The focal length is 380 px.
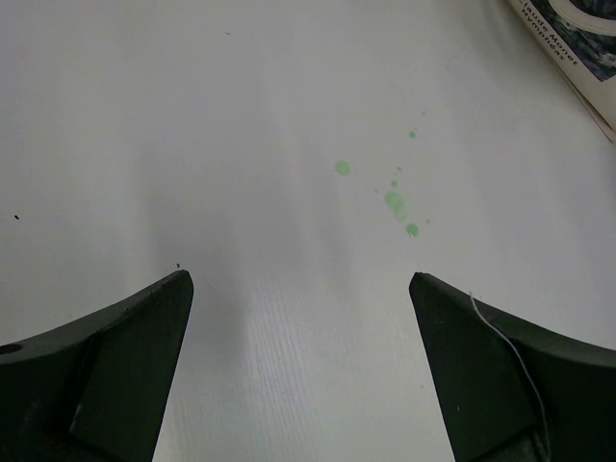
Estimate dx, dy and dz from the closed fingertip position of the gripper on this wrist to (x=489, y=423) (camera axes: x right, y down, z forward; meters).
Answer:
(0.046, 0.027, -0.058)

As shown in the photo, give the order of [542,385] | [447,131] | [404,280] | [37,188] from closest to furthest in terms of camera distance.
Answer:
1. [542,385]
2. [37,188]
3. [404,280]
4. [447,131]

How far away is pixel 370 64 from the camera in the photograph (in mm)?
393

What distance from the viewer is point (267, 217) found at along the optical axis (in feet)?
1.054

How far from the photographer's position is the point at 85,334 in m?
0.085

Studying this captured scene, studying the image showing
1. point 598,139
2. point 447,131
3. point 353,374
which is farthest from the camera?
point 598,139

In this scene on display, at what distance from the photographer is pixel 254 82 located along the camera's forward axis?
34.4cm

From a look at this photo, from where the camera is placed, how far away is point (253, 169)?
326 millimetres

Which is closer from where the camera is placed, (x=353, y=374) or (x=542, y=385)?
(x=542, y=385)

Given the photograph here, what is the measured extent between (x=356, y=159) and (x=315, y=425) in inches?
9.39

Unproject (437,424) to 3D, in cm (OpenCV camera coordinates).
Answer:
(11.5, 17.1, 33.3)

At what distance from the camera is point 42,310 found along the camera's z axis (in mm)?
254

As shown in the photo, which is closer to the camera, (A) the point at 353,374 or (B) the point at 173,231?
(B) the point at 173,231

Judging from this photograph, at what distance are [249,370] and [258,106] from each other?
0.746ft

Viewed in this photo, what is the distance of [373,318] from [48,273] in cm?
25.6

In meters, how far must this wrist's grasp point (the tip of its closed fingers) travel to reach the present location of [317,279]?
0.176

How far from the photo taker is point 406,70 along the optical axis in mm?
408

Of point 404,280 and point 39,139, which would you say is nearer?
point 39,139

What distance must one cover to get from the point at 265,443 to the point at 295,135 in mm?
259

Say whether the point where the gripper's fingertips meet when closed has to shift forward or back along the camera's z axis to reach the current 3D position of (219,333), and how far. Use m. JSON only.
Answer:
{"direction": "forward", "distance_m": 0.140}

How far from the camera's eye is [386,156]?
1.231 ft

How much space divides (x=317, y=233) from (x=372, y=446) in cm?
18.5

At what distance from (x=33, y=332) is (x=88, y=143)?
0.141m

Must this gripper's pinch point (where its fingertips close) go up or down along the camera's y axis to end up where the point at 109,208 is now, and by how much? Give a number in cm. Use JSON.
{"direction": "up", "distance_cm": 3.9}

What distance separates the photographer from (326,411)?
304 millimetres

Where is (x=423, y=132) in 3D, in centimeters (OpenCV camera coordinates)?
(12.1, -10.9, 39.8)

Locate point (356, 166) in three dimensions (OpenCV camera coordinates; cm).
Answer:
(4.5, -6.5, 36.1)
